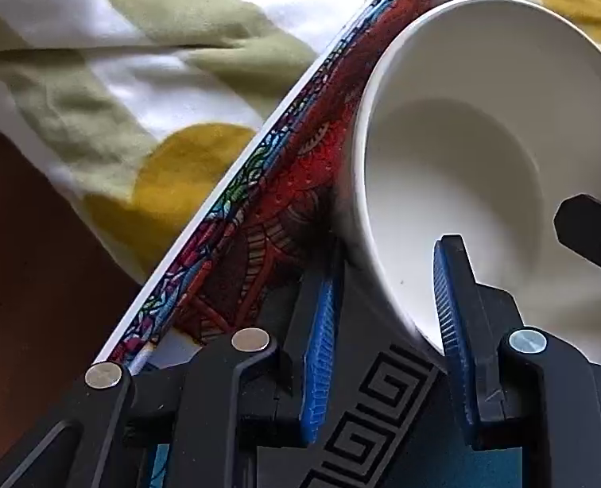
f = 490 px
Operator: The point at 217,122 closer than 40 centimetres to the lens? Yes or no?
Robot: yes
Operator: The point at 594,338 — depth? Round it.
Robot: 13 centimetres
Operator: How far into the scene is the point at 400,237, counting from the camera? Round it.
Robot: 14 centimetres
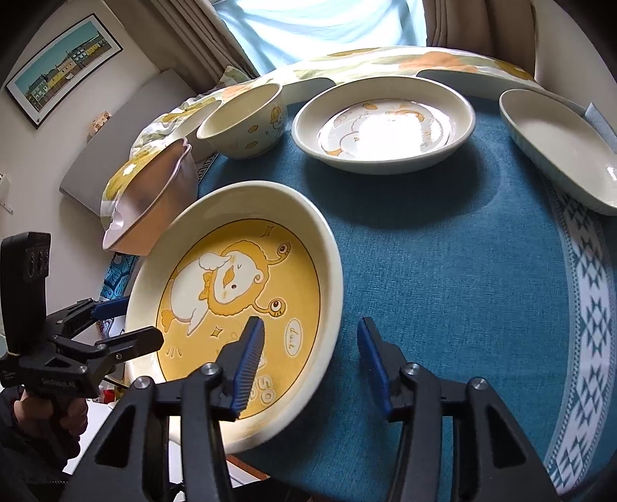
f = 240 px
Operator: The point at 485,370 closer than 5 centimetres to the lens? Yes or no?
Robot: no
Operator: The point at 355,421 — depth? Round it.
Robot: 9 centimetres
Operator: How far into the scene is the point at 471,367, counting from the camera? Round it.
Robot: 9 centimetres
